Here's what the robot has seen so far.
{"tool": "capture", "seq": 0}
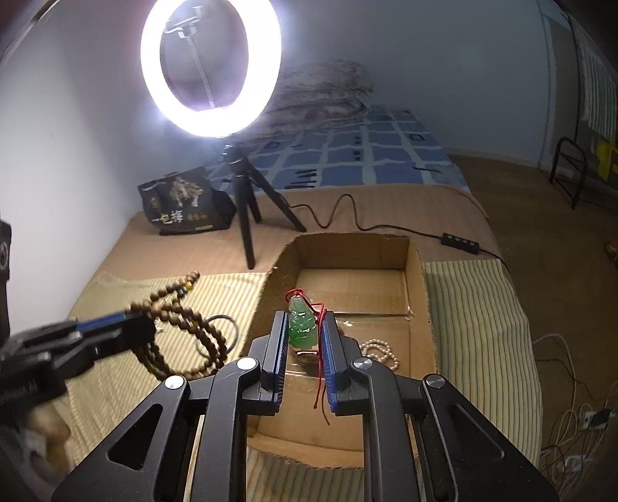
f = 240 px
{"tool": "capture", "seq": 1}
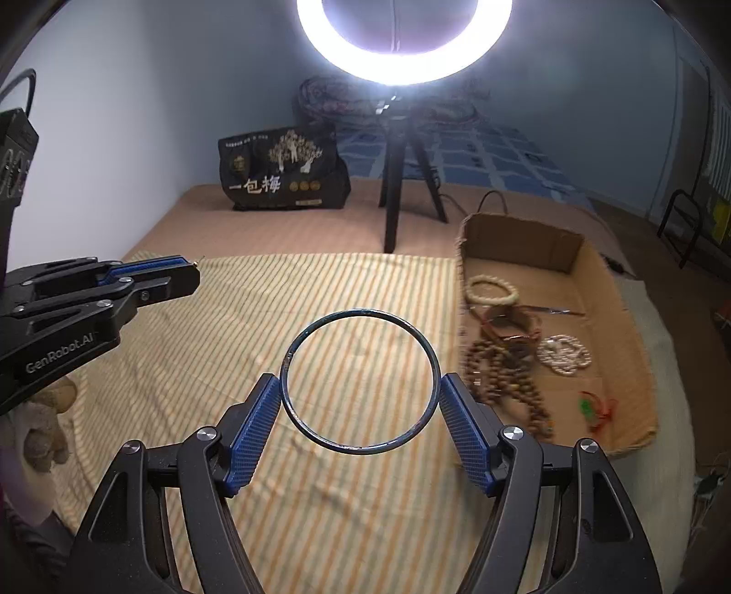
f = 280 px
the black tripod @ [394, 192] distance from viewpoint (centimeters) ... 33
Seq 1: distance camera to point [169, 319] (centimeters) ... 30
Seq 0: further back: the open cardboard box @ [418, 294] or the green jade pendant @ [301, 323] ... open cardboard box
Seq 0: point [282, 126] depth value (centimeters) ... 98
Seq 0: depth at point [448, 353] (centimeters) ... 22
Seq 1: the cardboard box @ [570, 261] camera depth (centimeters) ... 28
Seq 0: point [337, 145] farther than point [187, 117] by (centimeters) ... 49
